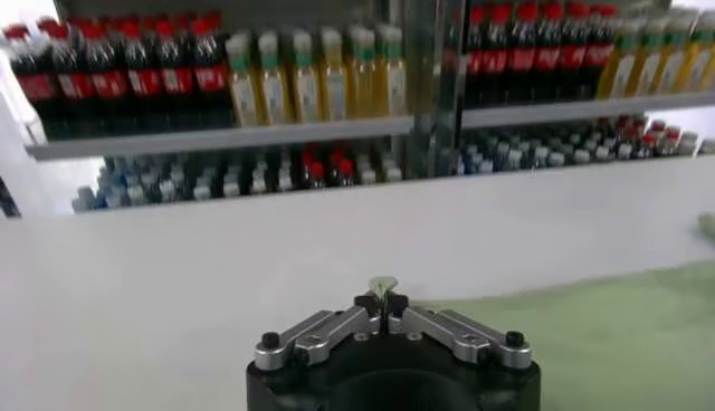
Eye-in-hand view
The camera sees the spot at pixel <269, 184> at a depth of 1.00 meters.
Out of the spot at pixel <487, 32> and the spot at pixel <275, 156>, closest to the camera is the spot at pixel <487, 32>.
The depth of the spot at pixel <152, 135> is 0.85 meters.
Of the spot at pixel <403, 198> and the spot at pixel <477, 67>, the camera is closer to the spot at pixel <403, 198>.
